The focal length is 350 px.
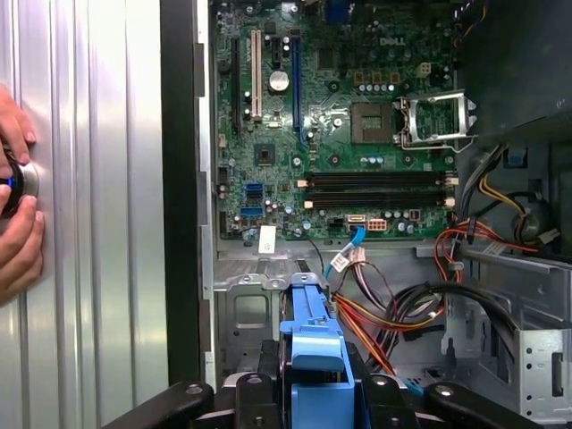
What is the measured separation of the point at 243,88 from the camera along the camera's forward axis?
13.96 inches

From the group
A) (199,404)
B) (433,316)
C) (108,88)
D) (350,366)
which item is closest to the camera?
(199,404)

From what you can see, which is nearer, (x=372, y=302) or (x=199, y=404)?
(x=199, y=404)

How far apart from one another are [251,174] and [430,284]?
202 mm

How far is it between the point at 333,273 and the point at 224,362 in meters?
0.150

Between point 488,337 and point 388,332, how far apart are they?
136mm

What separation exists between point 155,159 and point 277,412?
0.336 m

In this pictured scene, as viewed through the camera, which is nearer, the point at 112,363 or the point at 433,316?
the point at 433,316

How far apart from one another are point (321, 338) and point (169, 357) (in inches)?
4.73

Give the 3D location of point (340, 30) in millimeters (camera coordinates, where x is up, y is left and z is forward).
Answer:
(193, -56, 359)

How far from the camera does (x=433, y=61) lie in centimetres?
36.0

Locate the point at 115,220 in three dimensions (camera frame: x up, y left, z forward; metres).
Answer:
(-0.001, 0.182, 0.376)

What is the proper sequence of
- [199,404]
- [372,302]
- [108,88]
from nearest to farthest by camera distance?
[199,404] < [372,302] < [108,88]

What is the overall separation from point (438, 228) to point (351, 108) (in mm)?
152

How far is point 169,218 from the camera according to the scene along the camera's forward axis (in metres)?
0.204

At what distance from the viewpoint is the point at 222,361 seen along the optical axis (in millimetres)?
369

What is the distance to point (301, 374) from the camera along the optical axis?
0.119 m

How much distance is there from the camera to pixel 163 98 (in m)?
0.202

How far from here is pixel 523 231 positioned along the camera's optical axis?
1.227ft

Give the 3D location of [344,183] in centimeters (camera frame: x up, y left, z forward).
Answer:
(3.6, -5.9, 35.6)

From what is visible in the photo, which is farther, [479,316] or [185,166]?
[479,316]

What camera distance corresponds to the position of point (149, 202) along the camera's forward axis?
1.237ft

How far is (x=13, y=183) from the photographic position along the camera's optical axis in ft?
1.146
